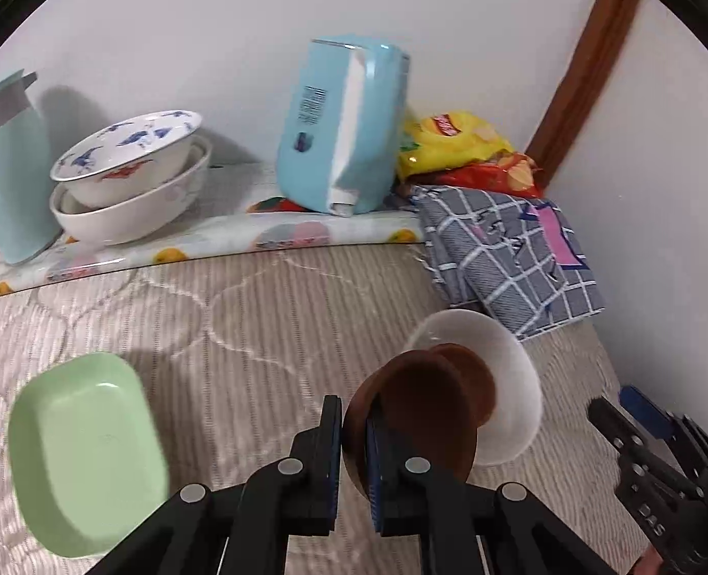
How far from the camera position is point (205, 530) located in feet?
0.165

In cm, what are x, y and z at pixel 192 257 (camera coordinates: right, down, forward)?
(-15.7, -3.3, 27.9)

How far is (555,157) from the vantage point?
0.500 meters

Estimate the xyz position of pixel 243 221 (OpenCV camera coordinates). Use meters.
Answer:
(-0.111, -0.069, 0.304)

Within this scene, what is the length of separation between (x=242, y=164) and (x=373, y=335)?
12.41 inches

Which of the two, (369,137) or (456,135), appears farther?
(456,135)

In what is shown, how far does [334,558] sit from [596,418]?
0.658ft

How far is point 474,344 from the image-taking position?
0.805 feet

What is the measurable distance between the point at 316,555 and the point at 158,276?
0.918 feet

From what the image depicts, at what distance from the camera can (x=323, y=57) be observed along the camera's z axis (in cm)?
24.7

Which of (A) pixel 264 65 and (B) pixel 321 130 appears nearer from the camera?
(B) pixel 321 130

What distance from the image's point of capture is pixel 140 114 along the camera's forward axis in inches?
11.80

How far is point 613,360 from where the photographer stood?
0.419 meters

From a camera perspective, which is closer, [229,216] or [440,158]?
[229,216]

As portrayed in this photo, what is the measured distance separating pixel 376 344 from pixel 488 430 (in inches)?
4.80

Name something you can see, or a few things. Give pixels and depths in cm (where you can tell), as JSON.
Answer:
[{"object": "checked cloth", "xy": [510, 257], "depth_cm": 33.2}, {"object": "pale green dish", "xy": [84, 450]}, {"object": "dark brown dish", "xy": [422, 418], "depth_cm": 13.1}, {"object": "white bowl", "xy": [510, 374], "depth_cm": 23.0}, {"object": "light blue jug", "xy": [2, 160]}, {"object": "light blue kettle", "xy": [346, 123], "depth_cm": 27.1}]

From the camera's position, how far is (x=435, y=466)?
0.072 meters

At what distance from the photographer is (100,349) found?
0.207 m
